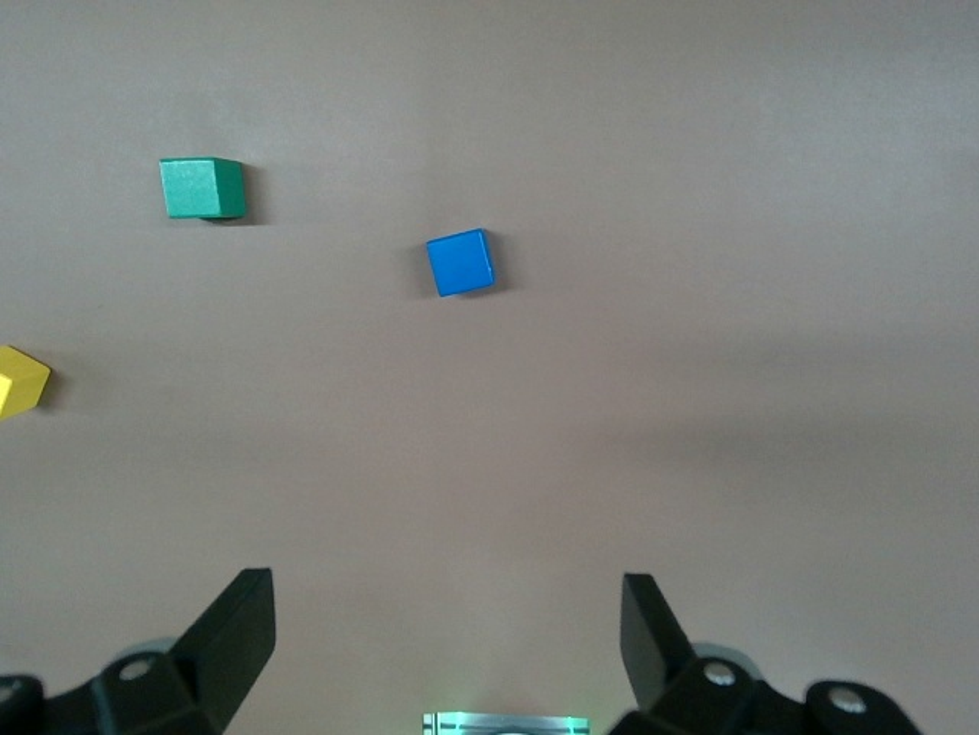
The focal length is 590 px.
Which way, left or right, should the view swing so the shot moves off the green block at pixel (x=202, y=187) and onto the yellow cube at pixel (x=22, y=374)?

Left.

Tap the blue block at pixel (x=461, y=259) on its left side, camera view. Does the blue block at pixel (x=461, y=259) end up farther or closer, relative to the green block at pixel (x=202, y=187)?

Farther.

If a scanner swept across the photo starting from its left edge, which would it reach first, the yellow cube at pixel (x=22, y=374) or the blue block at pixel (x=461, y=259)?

The yellow cube.

